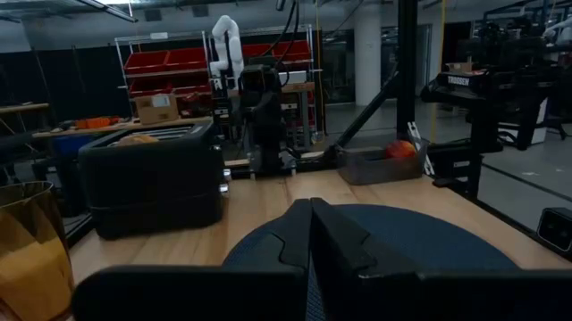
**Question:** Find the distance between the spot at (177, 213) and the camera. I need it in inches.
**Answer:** Close to 20.8 in.

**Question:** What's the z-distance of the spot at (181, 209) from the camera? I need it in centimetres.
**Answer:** About 52.6 cm from the camera.

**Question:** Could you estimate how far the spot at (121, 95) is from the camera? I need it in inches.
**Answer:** It's 170.7 in away.

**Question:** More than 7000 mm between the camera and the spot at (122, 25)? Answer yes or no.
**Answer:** no

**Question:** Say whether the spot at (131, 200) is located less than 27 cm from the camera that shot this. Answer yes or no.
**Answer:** no

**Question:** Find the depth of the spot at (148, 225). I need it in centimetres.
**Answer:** Its depth is about 52.5 cm.

